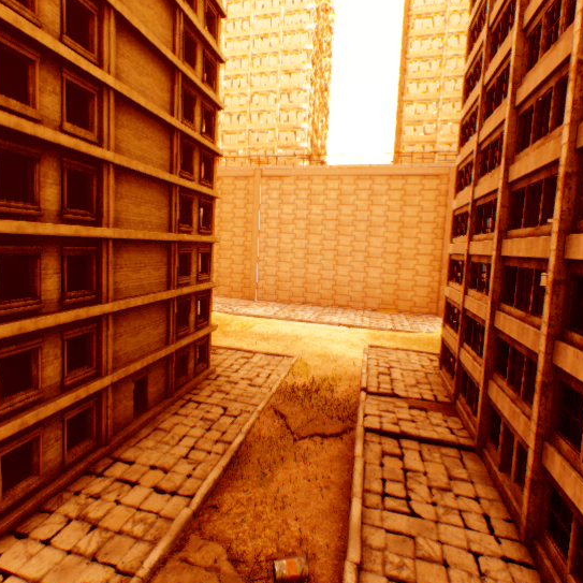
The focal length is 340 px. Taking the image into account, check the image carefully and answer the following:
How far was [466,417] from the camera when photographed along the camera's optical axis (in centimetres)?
1861

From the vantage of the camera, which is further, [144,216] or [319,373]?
[319,373]

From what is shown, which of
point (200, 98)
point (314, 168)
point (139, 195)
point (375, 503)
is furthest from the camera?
point (314, 168)

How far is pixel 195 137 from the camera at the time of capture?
63.7ft

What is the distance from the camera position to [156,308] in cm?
1791

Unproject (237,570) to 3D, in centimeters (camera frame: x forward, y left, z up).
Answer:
(996, 152, -771)

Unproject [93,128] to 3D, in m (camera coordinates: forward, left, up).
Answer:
(12.70, 7.70, 6.37)

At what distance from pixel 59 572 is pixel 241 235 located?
139ft

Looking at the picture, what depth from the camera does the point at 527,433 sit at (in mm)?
11650

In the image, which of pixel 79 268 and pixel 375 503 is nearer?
pixel 375 503

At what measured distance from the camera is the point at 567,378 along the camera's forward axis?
385 inches

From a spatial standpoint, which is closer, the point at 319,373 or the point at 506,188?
the point at 506,188

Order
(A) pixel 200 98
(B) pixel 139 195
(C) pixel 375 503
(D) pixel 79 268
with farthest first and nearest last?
1. (A) pixel 200 98
2. (B) pixel 139 195
3. (D) pixel 79 268
4. (C) pixel 375 503

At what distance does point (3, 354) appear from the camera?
1030 cm

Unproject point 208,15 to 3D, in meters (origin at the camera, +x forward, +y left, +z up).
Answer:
(21.52, 5.50, 18.31)

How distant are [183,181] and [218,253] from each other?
31790mm

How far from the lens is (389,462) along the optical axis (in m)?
14.9

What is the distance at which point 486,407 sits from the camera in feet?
51.7

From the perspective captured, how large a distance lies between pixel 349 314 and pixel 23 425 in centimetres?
3551

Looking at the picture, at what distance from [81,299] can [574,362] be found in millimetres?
15841

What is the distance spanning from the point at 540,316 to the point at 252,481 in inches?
473

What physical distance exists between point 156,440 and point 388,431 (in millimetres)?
10916

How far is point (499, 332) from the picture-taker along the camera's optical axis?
1475cm
